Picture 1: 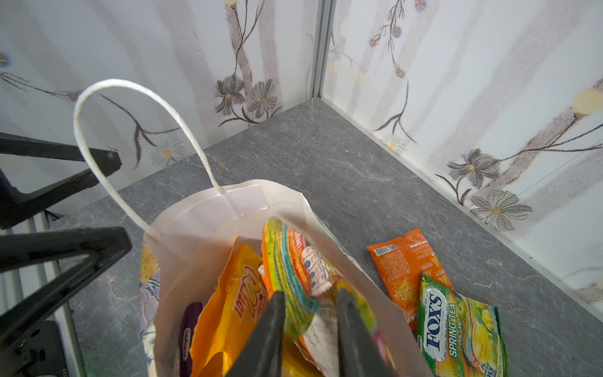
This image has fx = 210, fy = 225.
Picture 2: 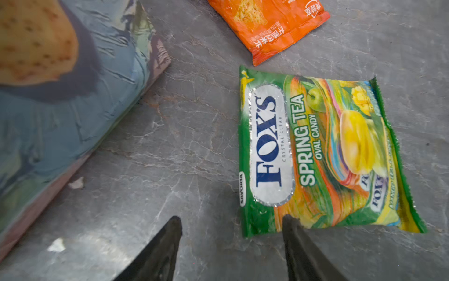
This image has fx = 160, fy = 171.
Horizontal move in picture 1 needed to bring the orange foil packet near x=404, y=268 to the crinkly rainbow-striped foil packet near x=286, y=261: left.
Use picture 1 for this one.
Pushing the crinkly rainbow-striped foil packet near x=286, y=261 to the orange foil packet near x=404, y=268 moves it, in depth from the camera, farther
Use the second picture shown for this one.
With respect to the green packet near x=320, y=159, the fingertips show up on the left side of the frame.
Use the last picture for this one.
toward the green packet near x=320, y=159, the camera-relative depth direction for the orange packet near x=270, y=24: closer
